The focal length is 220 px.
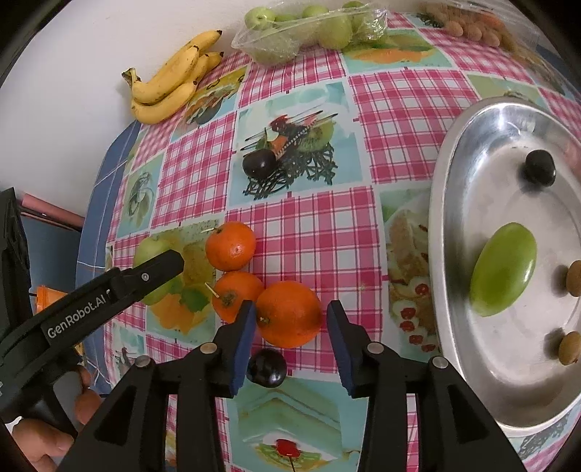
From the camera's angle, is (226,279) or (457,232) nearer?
(457,232)

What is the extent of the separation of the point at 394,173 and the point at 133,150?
0.45 meters

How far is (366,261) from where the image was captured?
5.15 inches

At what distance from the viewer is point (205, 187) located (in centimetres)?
20.2

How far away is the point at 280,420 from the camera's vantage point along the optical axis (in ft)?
0.42

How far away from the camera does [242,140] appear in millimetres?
195

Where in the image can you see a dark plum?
(539, 168)

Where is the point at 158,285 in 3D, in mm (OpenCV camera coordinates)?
(-81, 22, 119)

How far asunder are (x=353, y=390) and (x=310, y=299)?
0.06 m

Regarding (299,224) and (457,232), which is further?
(299,224)

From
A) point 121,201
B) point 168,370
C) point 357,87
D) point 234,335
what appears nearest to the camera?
point 168,370

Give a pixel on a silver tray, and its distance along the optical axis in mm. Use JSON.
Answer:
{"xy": [446, 204], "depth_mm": 91}

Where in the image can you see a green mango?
(505,269)

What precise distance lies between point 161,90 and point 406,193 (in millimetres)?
367

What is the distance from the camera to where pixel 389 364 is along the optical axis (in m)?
0.07

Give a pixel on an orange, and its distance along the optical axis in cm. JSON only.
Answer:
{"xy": [288, 314], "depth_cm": 11.2}

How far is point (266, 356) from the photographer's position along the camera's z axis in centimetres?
13.0

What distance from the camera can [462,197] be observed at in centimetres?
10.5

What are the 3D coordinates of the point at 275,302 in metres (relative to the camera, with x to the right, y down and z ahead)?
(-0.007, 0.028, 0.115)

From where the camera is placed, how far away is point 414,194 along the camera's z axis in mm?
124

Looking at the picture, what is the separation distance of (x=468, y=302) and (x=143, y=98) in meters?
0.48
